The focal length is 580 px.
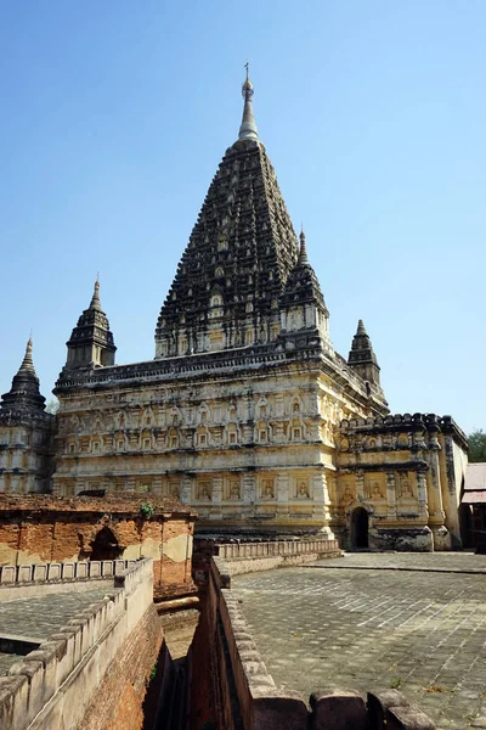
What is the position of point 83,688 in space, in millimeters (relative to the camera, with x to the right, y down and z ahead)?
(-2000, 4038, 7309)

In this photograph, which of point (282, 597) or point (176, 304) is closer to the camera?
point (282, 597)

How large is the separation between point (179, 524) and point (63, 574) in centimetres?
925

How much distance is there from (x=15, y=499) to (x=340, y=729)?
45.8ft

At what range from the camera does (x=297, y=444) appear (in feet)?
107

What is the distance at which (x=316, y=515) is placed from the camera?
31.5 metres

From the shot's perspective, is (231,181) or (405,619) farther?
(231,181)

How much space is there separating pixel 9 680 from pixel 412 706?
338cm

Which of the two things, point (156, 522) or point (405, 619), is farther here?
point (156, 522)

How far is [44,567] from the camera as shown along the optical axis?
13.6m

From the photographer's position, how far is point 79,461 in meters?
39.3

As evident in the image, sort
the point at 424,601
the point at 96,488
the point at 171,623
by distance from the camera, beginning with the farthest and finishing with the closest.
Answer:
1. the point at 96,488
2. the point at 171,623
3. the point at 424,601

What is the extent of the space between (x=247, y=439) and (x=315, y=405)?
464 centimetres

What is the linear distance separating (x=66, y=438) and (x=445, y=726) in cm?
3802

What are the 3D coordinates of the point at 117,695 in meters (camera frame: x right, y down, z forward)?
(-2.08, 5.45, 9.66)

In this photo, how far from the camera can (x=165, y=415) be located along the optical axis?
37406 mm

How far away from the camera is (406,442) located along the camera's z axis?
32875 mm

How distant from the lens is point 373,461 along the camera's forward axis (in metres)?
33.4

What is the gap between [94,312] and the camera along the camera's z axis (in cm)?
4381

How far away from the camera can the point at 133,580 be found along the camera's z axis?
13023mm

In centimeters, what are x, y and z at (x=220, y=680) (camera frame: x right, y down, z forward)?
(-35, 487, 902)

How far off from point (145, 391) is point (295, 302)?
37.6 ft

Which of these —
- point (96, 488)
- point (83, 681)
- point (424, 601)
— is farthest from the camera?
point (96, 488)
